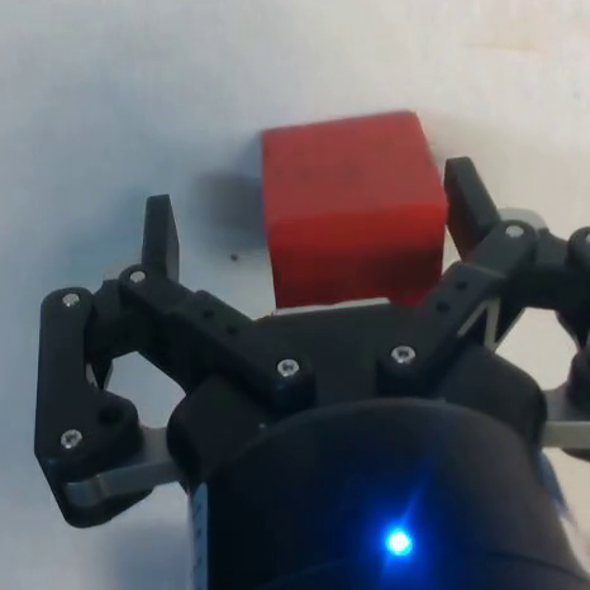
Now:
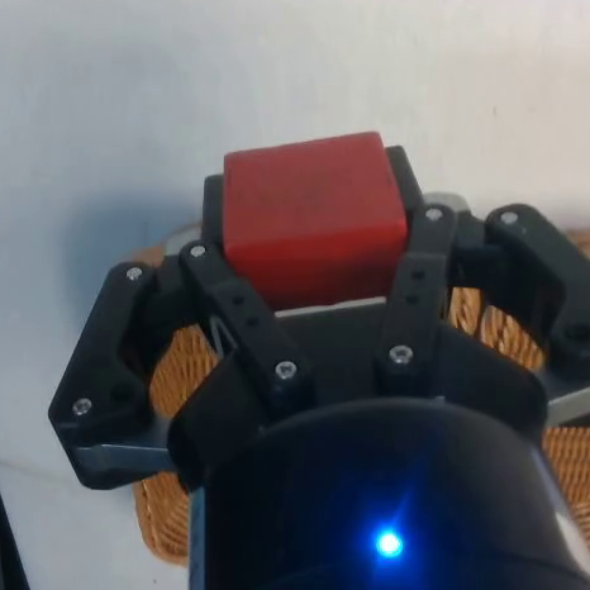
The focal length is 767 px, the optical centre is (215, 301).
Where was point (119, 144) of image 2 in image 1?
hidden
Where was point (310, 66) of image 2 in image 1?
hidden
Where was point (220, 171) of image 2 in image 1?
hidden
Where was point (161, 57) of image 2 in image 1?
hidden
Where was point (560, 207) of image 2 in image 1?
out of view
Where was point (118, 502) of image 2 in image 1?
out of view
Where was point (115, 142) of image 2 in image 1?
hidden
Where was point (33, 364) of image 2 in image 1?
out of view
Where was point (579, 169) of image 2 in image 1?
out of view
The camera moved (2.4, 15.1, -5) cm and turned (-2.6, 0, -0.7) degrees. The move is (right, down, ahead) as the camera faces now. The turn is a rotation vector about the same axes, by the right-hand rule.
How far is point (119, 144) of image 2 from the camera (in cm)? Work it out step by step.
Same point in image 1: hidden, so can't triangulate
Depth by eye: about 41.6 cm
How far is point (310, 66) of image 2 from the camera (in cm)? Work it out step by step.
Same point in image 1: hidden, so can't triangulate
Depth by eye: about 38.0 cm
